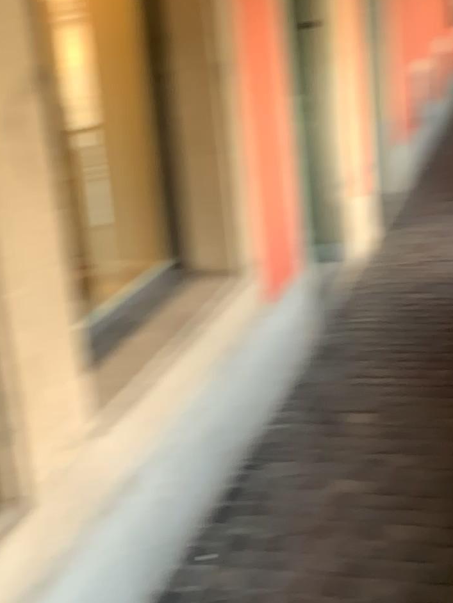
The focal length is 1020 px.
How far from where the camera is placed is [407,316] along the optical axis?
442 centimetres

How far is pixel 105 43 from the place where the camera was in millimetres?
3418

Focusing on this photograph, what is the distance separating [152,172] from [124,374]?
107cm

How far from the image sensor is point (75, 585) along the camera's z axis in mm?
2149

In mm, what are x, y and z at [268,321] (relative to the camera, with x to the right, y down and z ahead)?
(148, 69, 3568)

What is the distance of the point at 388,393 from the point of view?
11.9ft

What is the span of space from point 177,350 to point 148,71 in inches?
41.8

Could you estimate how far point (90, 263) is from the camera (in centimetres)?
351

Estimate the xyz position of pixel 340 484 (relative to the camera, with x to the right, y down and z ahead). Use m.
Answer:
(0.34, 0.54, 3.01)

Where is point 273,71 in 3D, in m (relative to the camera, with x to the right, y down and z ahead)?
(0.17, -0.82, 3.58)

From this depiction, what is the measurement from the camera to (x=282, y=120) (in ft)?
12.2

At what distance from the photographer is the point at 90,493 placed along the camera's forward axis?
2.23 metres

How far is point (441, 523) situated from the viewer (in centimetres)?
274

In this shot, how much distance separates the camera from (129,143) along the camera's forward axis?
347cm
